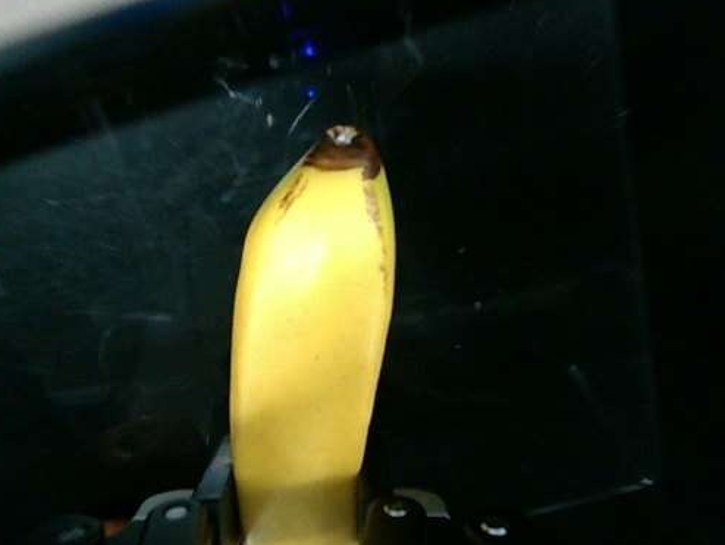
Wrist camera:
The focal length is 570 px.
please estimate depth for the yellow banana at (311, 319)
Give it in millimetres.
~124 mm.
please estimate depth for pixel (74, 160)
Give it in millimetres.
~182 mm.
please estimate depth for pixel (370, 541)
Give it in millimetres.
~108 mm.
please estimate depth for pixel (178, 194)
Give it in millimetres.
~189 mm.
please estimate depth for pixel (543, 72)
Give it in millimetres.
~182 mm.
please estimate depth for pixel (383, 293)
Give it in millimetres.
~128 mm.
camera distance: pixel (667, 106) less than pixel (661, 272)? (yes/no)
Yes.
